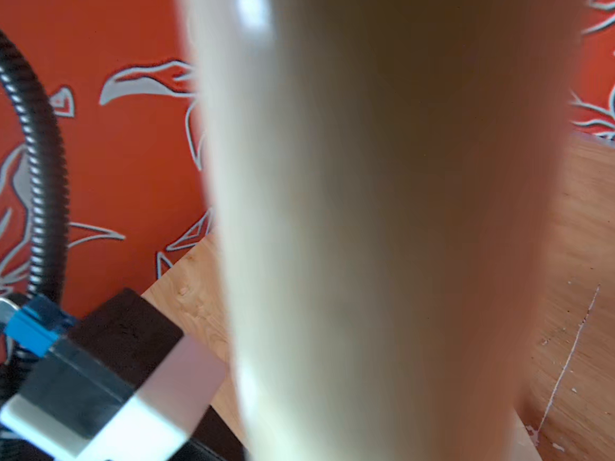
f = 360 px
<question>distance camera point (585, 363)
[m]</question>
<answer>approximately 0.309 m</answer>
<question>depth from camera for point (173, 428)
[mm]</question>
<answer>approximately 123 mm</answer>
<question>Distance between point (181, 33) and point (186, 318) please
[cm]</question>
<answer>approximately 39.9 cm</answer>
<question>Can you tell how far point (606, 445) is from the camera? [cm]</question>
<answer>approximately 26.9 cm</answer>
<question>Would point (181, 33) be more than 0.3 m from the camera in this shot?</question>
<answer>yep</answer>
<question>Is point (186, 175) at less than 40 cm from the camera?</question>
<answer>nope</answer>
